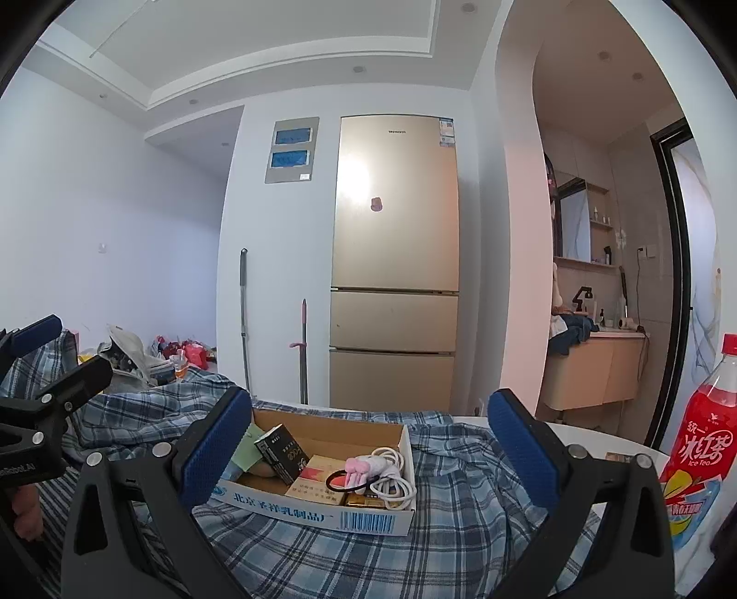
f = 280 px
### Taking depth into account, what's the distance between point column 296, row 267 and point column 306, row 428?
1: 2.582 metres
2: 1.408 metres
2

### Tell me the distance from the viewpoint to point column 270, row 420.
1: 0.232 metres
2: 0.392 metres
3: 0.663 metres
2

### Check the photo: how much farther is point column 205, row 283 than point column 371, row 78?
1: 1.640 metres
2: 0.882 metres
1

### What depth does the camera see point column 306, row 428 at?
1: 0.164 metres
2: 0.388 metres
3: 0.253 metres
2

### Camera distance of point column 578, row 328?
1: 1.071 metres
2: 2.023 metres
1

### I want to know how far point column 531, row 275 is from the camera.
1: 1.135 metres
2: 0.686 metres
1

### please estimate depth for point column 296, row 267
1: 3.222 metres
2: 1.684 metres
3: 0.881 metres
4: 6.162 metres
2

